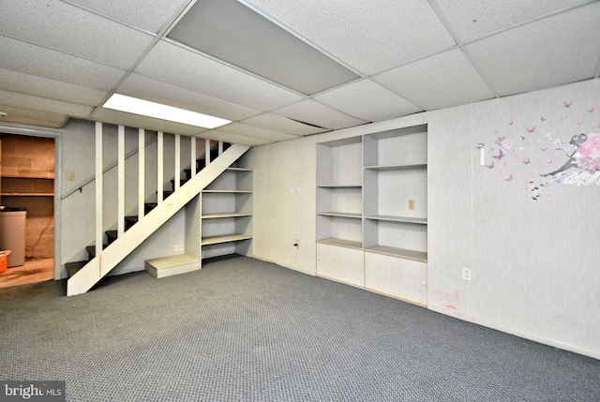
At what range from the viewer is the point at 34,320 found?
273cm

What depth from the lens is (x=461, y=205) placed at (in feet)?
9.46

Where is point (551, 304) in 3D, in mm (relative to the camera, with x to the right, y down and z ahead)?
(2223, 911, 2385)

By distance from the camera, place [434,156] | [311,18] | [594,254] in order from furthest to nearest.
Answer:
[434,156]
[594,254]
[311,18]

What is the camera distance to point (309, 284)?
3961 millimetres

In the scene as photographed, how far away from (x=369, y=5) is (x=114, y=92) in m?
2.42

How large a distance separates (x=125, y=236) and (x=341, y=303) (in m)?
3.16

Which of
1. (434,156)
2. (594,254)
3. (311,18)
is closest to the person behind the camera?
(311,18)

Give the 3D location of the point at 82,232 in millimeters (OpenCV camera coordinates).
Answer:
(-3323, 486, 4117)

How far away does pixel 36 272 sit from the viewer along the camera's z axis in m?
4.50

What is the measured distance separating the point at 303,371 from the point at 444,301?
189cm

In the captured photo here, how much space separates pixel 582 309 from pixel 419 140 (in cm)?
229

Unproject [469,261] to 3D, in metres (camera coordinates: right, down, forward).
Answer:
(1.77, 0.64, 2.83)

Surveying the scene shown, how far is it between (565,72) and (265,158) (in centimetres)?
416

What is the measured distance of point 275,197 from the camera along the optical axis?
507 centimetres

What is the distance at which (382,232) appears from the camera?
3965 millimetres

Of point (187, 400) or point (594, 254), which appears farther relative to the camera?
point (594, 254)

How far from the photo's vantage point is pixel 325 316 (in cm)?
291

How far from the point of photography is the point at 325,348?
2295 millimetres

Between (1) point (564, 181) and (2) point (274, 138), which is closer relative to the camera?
(1) point (564, 181)

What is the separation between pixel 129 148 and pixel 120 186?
98 centimetres

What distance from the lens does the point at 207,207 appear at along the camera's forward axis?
5.52 metres

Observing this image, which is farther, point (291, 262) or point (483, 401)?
point (291, 262)
